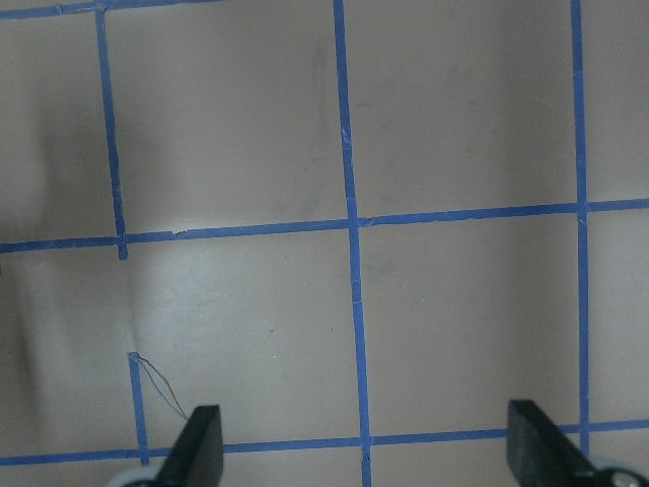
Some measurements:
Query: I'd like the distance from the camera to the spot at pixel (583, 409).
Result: roughly 51.1 centimeters
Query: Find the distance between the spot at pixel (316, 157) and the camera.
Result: roughly 49.0 centimeters
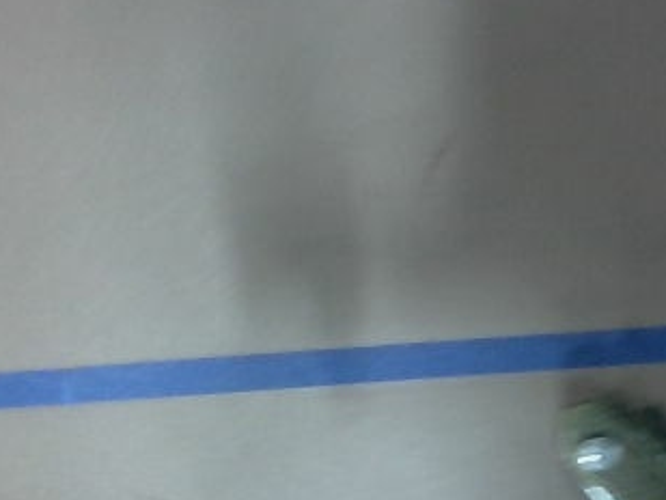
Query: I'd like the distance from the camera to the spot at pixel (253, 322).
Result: roughly 26.1 centimeters
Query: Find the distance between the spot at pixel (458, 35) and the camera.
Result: roughly 24.3 centimeters
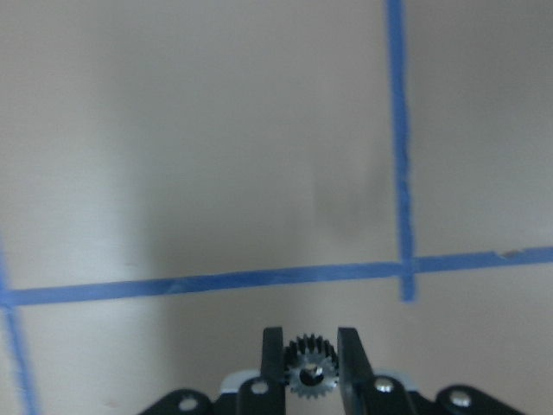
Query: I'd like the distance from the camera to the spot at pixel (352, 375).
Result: roughly 12.4 centimeters
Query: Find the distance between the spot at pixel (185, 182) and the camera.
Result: roughly 23.2 centimeters
